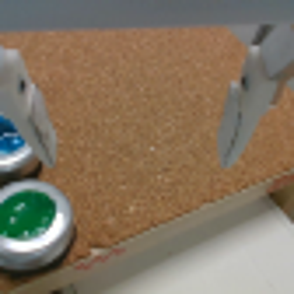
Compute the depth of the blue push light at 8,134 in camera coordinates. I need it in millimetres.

311

